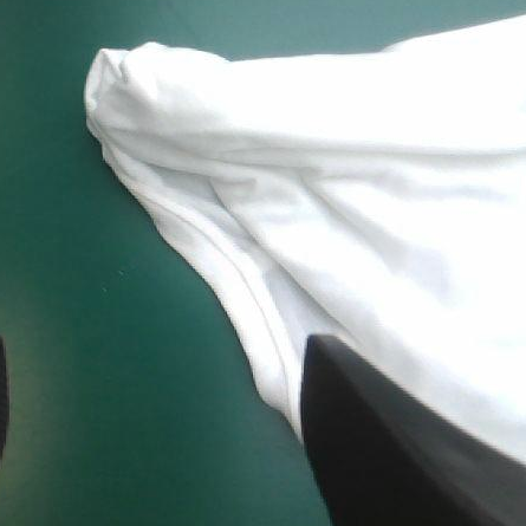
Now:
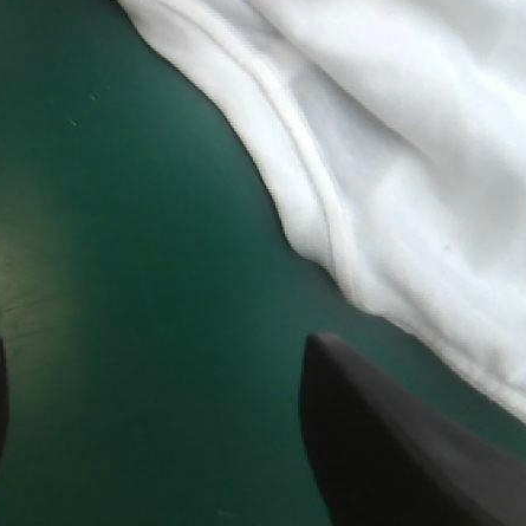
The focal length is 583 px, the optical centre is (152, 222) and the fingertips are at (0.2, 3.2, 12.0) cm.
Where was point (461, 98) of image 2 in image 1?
[378, 302]
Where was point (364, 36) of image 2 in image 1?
[314, 251]
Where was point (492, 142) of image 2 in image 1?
[399, 334]
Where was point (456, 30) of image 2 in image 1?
[376, 255]
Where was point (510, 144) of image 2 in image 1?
[411, 337]
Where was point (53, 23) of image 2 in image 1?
[99, 220]
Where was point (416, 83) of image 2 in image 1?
[348, 288]
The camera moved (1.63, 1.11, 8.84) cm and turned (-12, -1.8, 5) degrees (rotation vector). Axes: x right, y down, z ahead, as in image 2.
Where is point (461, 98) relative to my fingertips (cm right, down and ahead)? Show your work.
Match in image 1: (378, 302)
Lens distortion: small
Without the rotation = (378, 302) rotated by (12, 1.8, -5) degrees = (399, 159)
Shift in x = 399 - 461 = -62 px
Pixels from centre = 399 - 152 = 247 px
Depth = (focal length * move right - pixels from centre * move ahead) / shift = (583 * 1.63 - 247 * 8.84) / (-62) = (950.29 - 2183.48) / (-62) = -1233.19 / (-62) = 19.9 cm
Right of the camera = (x - centre x) * depth / focal length = (461 - 152) * 19.9 / 583 = 10.5 cm
Down from the camera = (y - centre y) * depth / focal length = (98 - 222) * 19.9 / 583 = -4.2 cm
Offset = (right, down, depth) - fingertips = (10.5, -4.2, 19.9) - (0.2, 3.2, 12.0) = (10.3, -7.4, 7.9) cm
Would the fingertips close on that exact spot? no
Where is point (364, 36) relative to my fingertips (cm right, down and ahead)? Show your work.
Match in image 1: (314, 251)
Lens distortion: small
Without the rotation = (314, 251) rotated by (12, 1.8, -5) degrees = (333, 112)
Shift in y = 112 - 36 = 76 px
Pixels from centre = 112 - 222 = -110 px
Depth = (focal length * move down - pixels from centre * move ahead) / shift = (583 * 1.11 - (-110) * 8.84) / 76 = (647.13 - (-972.4)) / 76 = 1619.53 / 76 = 21.3 cm
Right of the camera = (x - centre x) * depth / focal length = (364 - 152) * 21.3 / 583 = 7.7 cm
Down from the camera = (y - centre y) * depth / focal length = (36 - 222) * 21.3 / 583 = -6.8 cm
Offset = (right, down, depth) - fingertips = (7.7, -6.8, 21.3) - (0.2, 3.2, 12.0) = (7.5, -10.0, 9.3) cm
Would the fingertips close on that exact spot? no
